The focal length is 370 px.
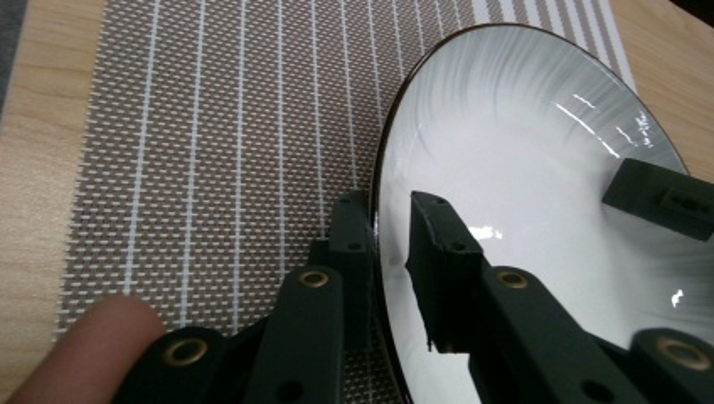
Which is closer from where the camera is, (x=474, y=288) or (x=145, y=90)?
(x=474, y=288)

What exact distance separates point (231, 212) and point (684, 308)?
195 mm

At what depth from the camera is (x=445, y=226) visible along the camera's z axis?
0.079 m

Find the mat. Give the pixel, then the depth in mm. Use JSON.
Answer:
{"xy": [209, 152], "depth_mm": 105}

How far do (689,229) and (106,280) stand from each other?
0.674ft

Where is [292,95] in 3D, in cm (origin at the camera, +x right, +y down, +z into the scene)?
(-2.2, -3.6, 12.3)

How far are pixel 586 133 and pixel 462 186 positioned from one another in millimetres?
88

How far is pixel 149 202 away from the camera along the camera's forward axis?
0.310ft

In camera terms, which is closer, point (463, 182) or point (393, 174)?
point (393, 174)

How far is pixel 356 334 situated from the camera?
7.6 centimetres

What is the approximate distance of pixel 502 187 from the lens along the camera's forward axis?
0.144m

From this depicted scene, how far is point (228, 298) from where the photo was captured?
97 millimetres

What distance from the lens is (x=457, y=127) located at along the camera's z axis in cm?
13.1

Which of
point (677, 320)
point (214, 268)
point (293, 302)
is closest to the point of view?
point (293, 302)

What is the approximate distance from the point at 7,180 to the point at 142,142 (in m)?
0.029

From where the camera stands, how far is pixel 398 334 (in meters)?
0.092

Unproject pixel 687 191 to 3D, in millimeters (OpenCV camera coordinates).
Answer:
(134, -5, 147)

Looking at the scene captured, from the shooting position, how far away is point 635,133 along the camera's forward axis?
170 millimetres
